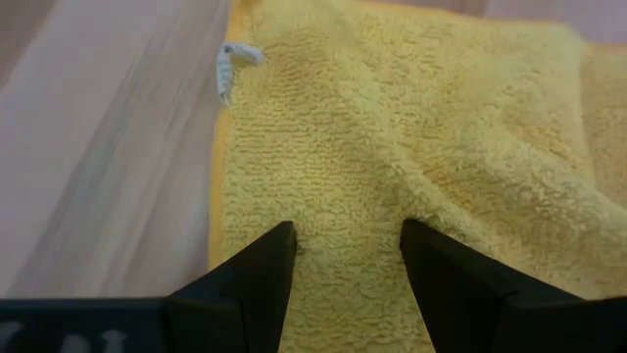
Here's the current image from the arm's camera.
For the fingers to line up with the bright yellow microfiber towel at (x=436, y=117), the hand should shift 3.2 centimetres to the right.
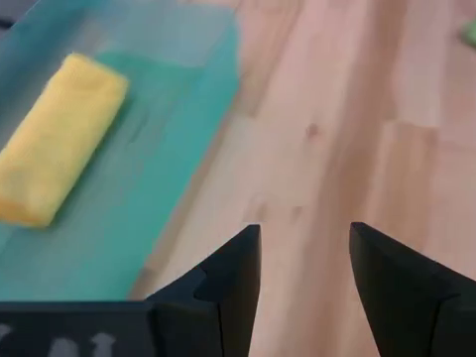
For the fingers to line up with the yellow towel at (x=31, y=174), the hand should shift 18.6 centimetres to the left.
